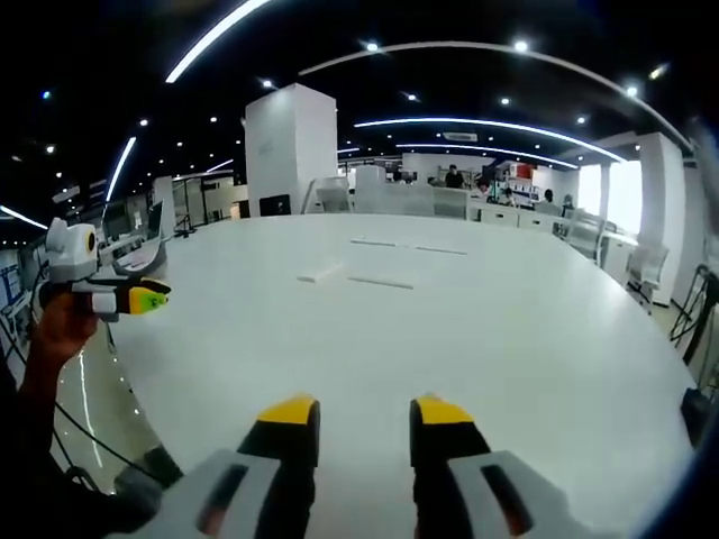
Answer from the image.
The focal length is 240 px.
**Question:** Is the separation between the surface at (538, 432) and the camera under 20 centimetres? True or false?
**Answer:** True

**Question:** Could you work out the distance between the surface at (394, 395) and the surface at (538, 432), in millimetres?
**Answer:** Around 117 millimetres

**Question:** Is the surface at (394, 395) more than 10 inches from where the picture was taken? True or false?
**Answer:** False

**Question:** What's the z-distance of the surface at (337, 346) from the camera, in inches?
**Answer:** Around 8.8 inches

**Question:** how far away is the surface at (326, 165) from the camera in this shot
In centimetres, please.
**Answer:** Around 305.2 centimetres

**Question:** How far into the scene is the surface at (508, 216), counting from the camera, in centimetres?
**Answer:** Around 192.6 centimetres

